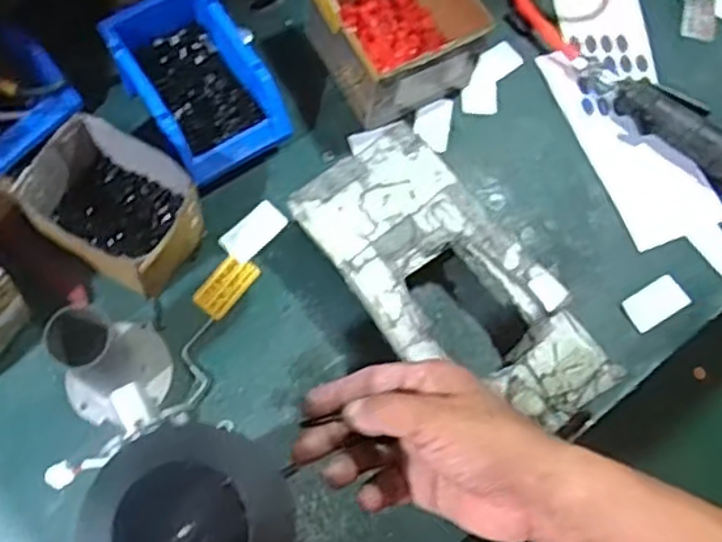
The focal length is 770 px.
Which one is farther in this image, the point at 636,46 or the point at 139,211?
the point at 636,46

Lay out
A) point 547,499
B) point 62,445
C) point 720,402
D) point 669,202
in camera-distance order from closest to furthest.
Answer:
point 547,499
point 62,445
point 669,202
point 720,402

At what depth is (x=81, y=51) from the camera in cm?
78.1

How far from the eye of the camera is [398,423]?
0.423m

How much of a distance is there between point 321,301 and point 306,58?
0.906 ft

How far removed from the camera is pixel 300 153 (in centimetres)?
80.4

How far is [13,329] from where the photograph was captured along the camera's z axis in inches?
26.69

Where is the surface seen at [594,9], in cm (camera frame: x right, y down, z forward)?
(26.2, -29.4, 88.3)

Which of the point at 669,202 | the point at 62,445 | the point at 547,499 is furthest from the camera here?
the point at 669,202

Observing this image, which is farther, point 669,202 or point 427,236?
point 669,202

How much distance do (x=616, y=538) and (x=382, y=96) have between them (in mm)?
491

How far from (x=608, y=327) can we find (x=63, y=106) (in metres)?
0.582

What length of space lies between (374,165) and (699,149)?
346mm

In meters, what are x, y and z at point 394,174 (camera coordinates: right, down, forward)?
(0.031, -0.091, 0.729)

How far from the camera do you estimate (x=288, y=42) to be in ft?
2.768

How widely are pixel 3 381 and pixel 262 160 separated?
334mm

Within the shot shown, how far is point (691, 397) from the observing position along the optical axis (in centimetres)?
162.3

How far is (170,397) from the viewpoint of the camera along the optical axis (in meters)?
0.694

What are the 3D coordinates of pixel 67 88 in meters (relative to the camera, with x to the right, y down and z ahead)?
(-0.291, -0.180, 0.747)

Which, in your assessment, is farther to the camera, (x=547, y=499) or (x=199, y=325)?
(x=199, y=325)

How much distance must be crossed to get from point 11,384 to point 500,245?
0.469 metres

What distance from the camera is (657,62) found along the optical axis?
2.876 ft

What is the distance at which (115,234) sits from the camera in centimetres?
75.1
